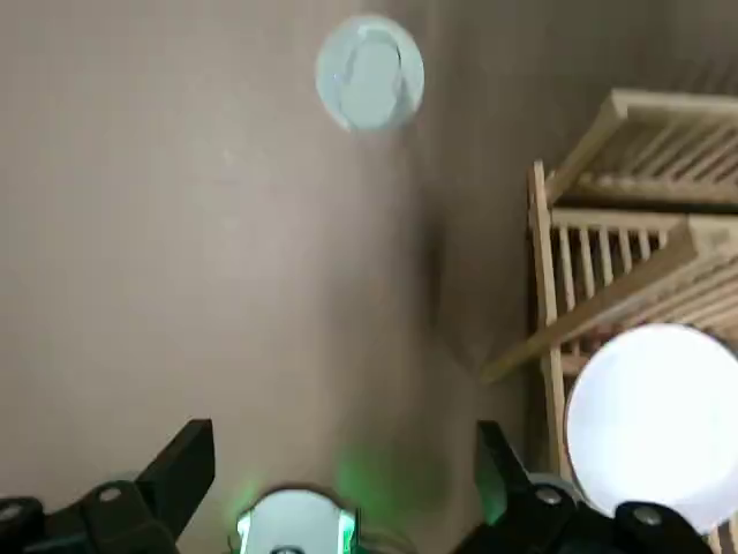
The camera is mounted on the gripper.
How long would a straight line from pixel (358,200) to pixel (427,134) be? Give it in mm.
Approx. 103 mm

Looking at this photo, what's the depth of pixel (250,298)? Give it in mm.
Approx. 555 mm

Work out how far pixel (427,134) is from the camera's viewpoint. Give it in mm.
Approx. 474 mm

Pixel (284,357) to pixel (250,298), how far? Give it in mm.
Approx. 95 mm

